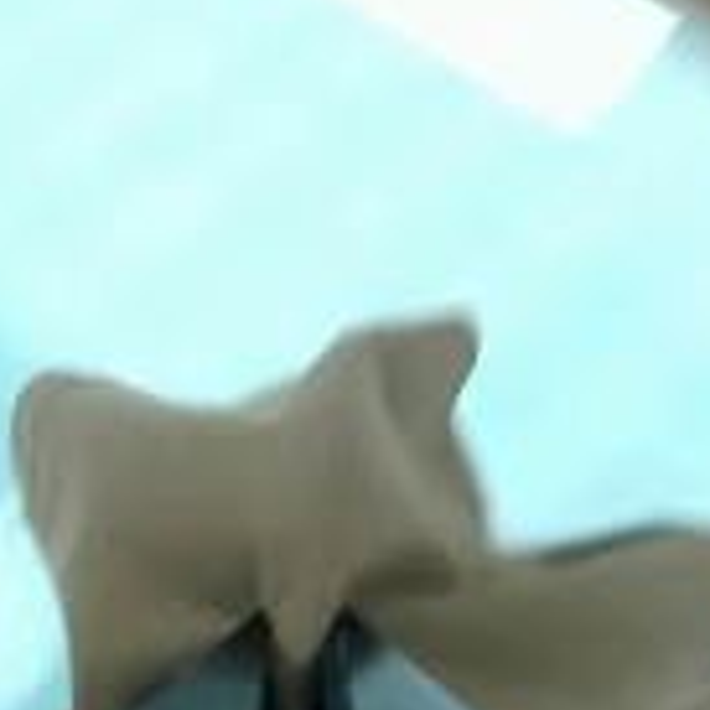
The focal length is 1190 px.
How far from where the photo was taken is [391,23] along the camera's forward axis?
636 millimetres

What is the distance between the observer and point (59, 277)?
60.3cm

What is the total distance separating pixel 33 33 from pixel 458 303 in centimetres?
29.7

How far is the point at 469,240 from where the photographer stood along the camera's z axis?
22.90 inches

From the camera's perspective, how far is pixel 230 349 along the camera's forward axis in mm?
573

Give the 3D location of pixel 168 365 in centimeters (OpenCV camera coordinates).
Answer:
(-9.1, 0.5, 57.4)

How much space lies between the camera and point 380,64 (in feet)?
2.06

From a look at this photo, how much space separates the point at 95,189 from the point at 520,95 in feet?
0.73

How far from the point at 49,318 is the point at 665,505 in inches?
12.16

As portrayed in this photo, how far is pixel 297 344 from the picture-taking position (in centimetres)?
57.0

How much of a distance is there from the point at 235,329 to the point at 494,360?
4.94 inches

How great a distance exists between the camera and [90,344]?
58.4cm

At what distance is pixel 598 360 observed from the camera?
54.7 centimetres

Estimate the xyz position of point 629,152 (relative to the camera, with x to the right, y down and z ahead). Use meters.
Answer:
(0.133, -0.098, 0.590)

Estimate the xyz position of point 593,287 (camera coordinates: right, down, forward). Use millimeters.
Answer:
(111, -31, 563)

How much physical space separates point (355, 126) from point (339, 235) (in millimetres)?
63

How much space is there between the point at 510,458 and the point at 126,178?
0.825ft

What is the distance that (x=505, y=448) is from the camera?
0.54 m
